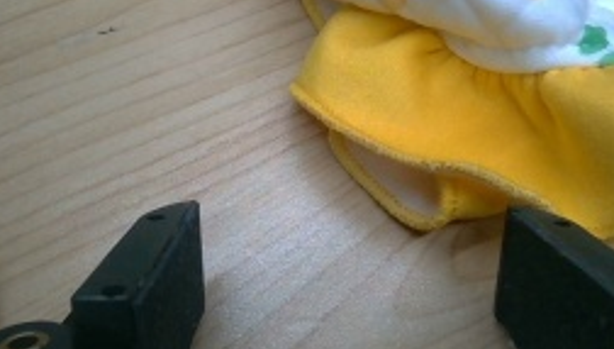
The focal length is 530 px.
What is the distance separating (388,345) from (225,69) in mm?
82

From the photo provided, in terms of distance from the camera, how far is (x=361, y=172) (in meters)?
0.12

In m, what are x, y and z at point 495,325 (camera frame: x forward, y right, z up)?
(0.106, 0.039, -0.031)

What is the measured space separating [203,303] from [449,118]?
0.216 ft

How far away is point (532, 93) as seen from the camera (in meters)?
0.11

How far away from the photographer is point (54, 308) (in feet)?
0.34

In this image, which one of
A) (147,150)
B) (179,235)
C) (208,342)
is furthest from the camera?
(147,150)

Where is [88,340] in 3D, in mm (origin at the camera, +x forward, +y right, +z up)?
(64, -27, -21)

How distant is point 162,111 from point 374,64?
0.05m

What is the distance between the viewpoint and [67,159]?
12.5 centimetres

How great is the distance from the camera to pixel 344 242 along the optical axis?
115 millimetres

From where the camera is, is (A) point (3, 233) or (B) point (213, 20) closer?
(A) point (3, 233)

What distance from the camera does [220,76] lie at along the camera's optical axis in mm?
141

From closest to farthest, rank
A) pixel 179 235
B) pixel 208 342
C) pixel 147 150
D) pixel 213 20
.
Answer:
pixel 179 235 < pixel 208 342 < pixel 147 150 < pixel 213 20

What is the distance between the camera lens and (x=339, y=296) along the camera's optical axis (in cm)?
10.9

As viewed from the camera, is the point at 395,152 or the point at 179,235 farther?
the point at 395,152

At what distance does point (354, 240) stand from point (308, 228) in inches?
0.41

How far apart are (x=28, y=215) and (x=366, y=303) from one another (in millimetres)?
77

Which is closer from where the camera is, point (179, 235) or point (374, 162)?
point (179, 235)

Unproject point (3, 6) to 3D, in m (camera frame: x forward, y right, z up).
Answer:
(0.154, -0.087, 0.048)

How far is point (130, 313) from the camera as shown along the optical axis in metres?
0.06

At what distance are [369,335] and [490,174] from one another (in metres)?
0.04

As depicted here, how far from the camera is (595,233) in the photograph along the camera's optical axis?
104 millimetres
